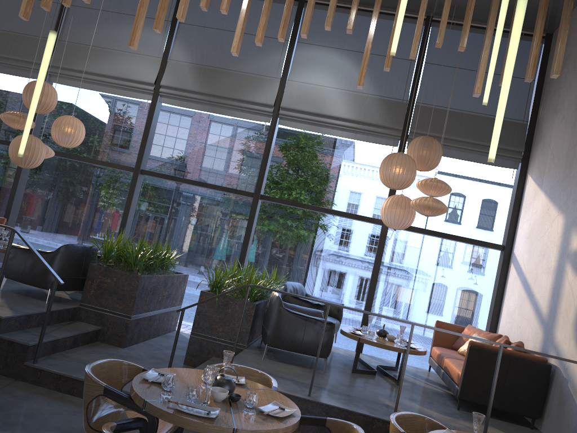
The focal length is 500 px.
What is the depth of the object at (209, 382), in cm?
298.3
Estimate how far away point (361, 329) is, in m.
6.63
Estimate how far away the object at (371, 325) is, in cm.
654.6
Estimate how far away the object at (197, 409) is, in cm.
283.6
